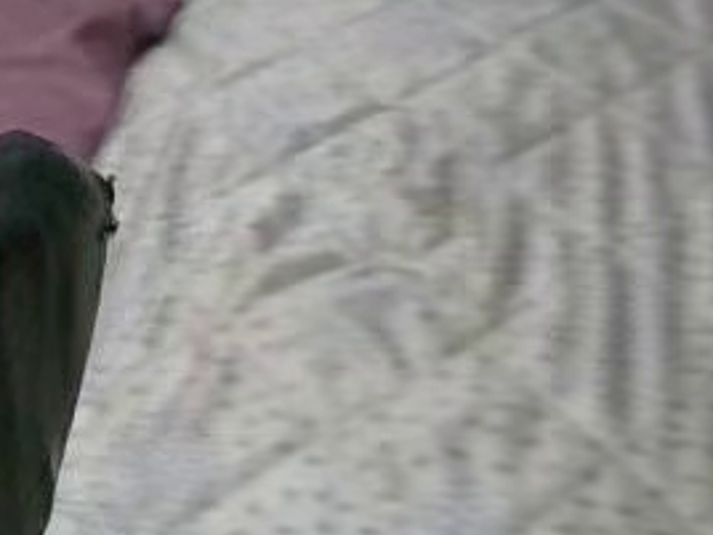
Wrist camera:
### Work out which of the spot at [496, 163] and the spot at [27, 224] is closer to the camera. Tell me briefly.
The spot at [27, 224] is the nearer one.

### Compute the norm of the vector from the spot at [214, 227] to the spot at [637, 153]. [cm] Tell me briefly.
Just about 25.0 centimeters.

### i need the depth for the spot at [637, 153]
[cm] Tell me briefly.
63.0 centimeters or so.

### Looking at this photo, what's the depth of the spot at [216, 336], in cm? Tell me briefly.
About 56.4 centimeters.

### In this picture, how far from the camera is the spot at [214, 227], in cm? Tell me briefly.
Approximately 62.1 centimeters.

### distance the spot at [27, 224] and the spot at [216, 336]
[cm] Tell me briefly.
It comes to 48.8 centimeters.

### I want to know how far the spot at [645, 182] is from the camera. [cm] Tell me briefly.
About 61.1 centimeters from the camera.

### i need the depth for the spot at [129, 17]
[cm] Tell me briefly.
About 74.0 centimeters.

